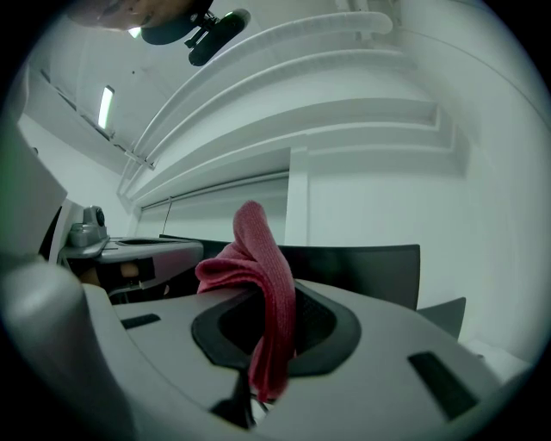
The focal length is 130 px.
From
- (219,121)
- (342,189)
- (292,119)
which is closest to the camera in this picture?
(342,189)

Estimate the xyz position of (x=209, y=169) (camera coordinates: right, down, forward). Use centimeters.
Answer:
(-56.3, -39.4, 94.7)

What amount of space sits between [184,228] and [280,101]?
4.685 feet

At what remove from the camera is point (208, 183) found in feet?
3.710

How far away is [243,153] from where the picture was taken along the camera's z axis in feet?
2.719

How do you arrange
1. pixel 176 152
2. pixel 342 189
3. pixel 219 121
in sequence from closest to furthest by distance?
pixel 342 189 < pixel 219 121 < pixel 176 152

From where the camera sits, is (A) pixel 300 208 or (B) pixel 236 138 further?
(B) pixel 236 138

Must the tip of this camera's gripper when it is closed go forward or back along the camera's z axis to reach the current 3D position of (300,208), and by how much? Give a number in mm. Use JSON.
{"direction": "forward", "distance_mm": 468}

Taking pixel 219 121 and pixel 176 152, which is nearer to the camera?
pixel 219 121

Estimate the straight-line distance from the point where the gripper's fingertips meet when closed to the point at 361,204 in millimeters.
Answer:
537

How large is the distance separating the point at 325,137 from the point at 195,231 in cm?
128.8

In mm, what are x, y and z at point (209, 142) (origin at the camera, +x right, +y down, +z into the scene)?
(-558, -605, 890)

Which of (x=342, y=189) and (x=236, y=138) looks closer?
(x=342, y=189)

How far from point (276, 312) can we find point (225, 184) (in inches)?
45.19

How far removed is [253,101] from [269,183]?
0.683 meters

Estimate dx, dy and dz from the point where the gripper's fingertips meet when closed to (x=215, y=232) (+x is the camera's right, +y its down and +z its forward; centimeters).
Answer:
(-50.3, 7.0, 87.6)

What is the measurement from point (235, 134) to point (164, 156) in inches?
51.49

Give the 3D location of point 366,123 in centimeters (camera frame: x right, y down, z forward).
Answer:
(50.8, -54.9, 57.4)

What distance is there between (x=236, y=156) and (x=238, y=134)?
163mm

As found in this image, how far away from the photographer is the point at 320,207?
0.555m

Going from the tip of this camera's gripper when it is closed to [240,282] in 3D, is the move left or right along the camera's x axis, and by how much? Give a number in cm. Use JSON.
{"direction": "left", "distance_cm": 2.2}

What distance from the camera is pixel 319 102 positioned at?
57.2 centimetres

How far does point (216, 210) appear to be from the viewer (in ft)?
3.465

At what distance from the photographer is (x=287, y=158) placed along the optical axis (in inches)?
30.12

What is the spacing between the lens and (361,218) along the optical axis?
48.1 cm

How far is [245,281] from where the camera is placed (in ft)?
0.293

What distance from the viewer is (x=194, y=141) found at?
103.0cm
